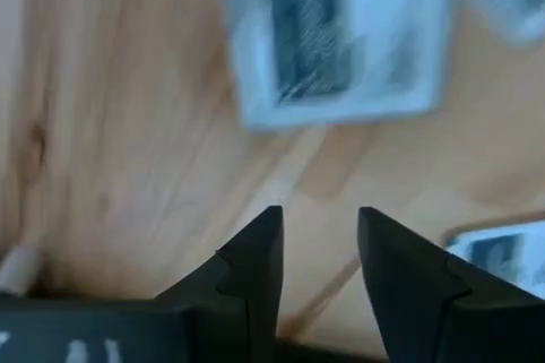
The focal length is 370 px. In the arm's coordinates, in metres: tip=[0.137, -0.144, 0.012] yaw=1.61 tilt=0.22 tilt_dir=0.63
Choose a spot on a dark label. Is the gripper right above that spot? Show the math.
Dark label: at (310, 51)
Spot straight below the gripper: (314, 189)
Error right in the image ≈ -0.003 m
Error up in the image ≈ 0.048 m
Image right, in the arm's axes = (cos(yaw), sin(yaw)) = (cos(1.61), sin(1.61)) = (-0.039, 0.999)
Image up, in the arm's axes = (-sin(yaw), cos(yaw)) = (-0.999, -0.039)
Move = error right · image right + error up · image up = -0.003 · (-0.039, 0.999) + 0.048 · (-0.999, -0.039) = (-0.048, -0.005) m
Goal = tip + move = (0.137, -0.144) + (-0.048, -0.005) = (0.089, -0.149) m
Distance to move = √((-0.048)² + (-0.005)²) = 0.048 m
Lined up (within 0.02 m)? 0.048 ≥ 0.02, so no
